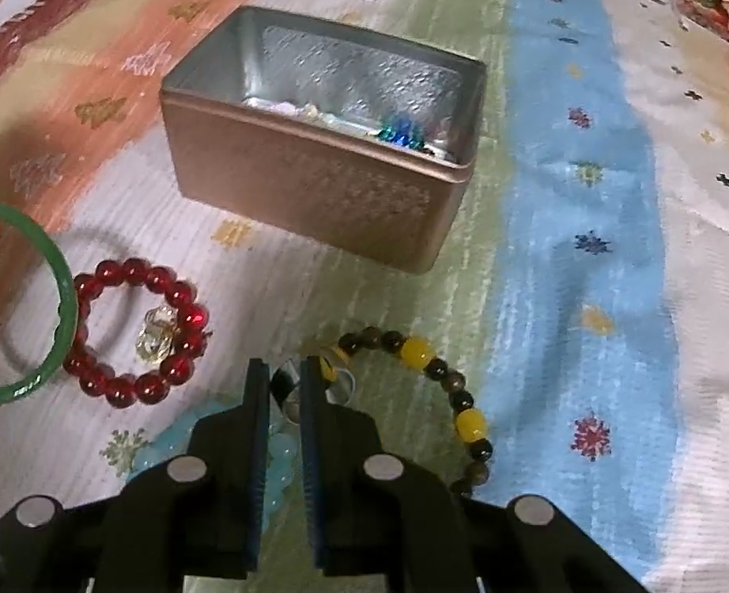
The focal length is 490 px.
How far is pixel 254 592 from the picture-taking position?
0.154 meters

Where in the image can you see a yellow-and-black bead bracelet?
[445,379]

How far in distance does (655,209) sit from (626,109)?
0.359ft

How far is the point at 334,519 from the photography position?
7.4 cm

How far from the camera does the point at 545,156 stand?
0.290 metres

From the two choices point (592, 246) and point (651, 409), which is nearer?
point (651, 409)

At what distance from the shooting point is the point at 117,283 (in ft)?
0.683

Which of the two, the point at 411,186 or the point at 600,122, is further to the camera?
the point at 600,122

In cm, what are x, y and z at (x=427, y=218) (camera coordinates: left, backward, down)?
(-2.7, -20.4, -3.3)

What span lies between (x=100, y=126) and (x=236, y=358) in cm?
18.3

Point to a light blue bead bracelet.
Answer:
(282,467)

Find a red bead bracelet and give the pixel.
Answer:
[137, 332]

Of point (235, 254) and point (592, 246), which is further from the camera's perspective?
point (592, 246)

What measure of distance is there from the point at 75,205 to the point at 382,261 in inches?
6.59

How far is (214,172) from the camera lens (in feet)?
0.722

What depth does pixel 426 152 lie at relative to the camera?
0.275 m

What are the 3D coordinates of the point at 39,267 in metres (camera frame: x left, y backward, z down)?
(0.161, -0.203, -0.012)

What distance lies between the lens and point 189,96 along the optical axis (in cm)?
18.4

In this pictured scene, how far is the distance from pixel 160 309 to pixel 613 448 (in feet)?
0.704

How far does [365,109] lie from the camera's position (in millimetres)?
275
